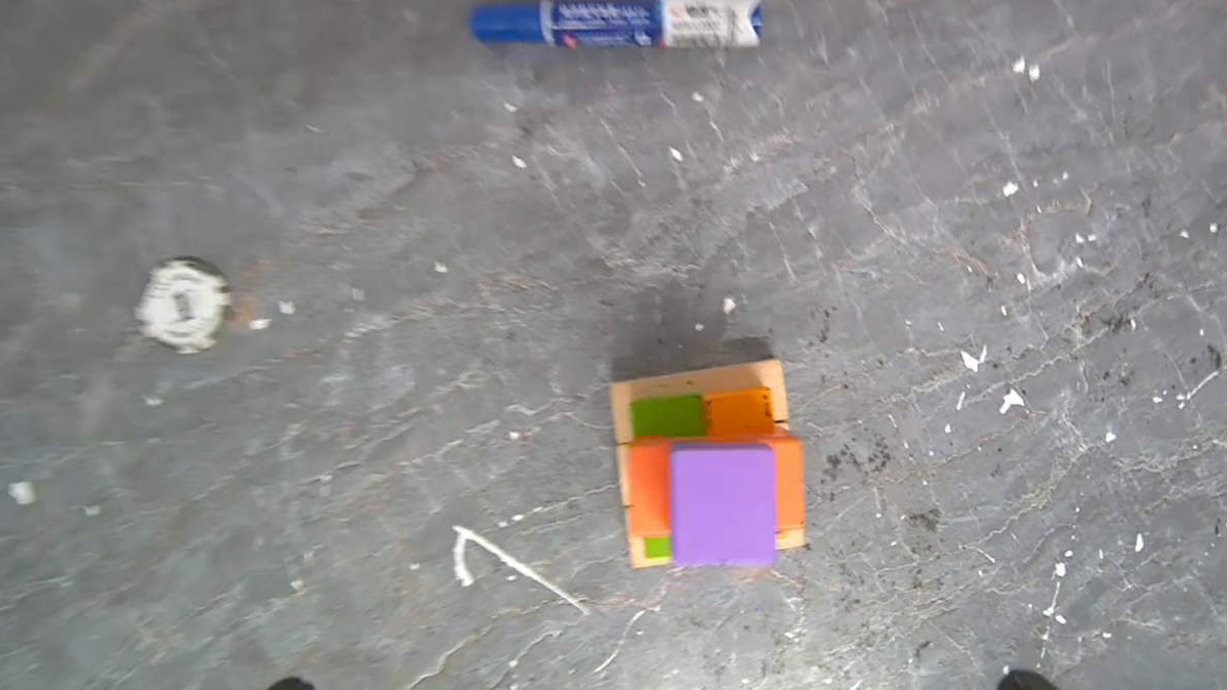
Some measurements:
1. gripper aperture needed for the purple cube? Use mm. Roughly is fine.
29 mm.
2. Tell me: the green block at column 668, row 415 or the purple cube, which is nearer the camera?
The purple cube.
3. Report the point-to-point distance between the purple cube at column 723, row 475 and the green block at column 668, row 415. Use mm. Roughly is fine.
91 mm.
